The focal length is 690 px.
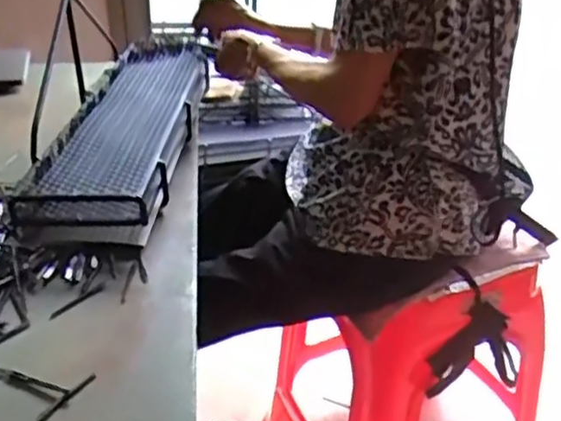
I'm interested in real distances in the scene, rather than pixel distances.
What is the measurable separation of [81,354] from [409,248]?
43.7cm

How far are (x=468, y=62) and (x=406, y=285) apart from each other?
295 millimetres

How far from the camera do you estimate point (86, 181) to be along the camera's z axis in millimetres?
782

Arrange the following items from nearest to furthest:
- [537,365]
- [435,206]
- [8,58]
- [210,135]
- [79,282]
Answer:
1. [79,282]
2. [435,206]
3. [537,365]
4. [8,58]
5. [210,135]

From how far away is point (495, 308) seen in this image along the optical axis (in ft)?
3.18

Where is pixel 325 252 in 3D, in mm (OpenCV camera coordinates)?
(58, 55, 882)

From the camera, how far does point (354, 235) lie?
2.842 ft

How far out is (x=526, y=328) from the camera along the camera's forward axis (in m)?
1.04

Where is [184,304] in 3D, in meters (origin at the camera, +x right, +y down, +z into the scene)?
(-0.096, 0.094, 0.683)

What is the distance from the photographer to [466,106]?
32.86 inches

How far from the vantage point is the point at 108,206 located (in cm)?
75.8

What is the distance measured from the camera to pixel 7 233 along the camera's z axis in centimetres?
77.4

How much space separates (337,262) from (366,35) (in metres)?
0.29

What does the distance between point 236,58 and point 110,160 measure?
29.1 cm

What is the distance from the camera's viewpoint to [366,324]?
93.9cm

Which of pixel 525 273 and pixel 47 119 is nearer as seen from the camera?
pixel 525 273

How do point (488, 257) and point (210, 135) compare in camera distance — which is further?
point (210, 135)

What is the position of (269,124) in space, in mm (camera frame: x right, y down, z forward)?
(-37, -280, 2243)

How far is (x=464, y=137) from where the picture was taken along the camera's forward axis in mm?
839

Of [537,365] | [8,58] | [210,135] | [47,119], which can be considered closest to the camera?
[537,365]

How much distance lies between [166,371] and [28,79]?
88.5 cm

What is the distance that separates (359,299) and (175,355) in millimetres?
359

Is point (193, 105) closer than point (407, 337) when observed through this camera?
No
